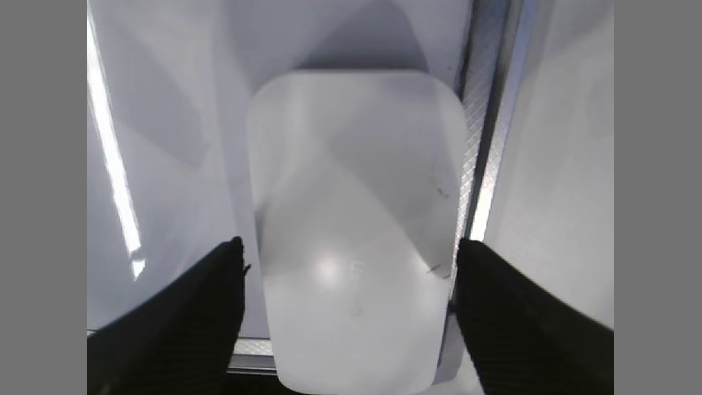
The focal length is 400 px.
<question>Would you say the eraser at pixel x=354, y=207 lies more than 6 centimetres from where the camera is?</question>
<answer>yes</answer>
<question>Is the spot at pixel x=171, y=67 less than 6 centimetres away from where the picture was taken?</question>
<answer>no</answer>
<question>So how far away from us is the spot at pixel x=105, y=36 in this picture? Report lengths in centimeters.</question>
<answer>13.0 centimetres</answer>
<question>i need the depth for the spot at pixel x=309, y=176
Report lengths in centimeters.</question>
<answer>11.8 centimetres</answer>
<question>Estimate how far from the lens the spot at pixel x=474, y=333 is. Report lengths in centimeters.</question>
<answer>10.5 centimetres</answer>
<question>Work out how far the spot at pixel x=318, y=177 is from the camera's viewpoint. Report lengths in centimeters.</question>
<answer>11.8 centimetres</answer>
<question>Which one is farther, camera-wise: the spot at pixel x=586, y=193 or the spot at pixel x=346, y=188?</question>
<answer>the spot at pixel x=586, y=193</answer>
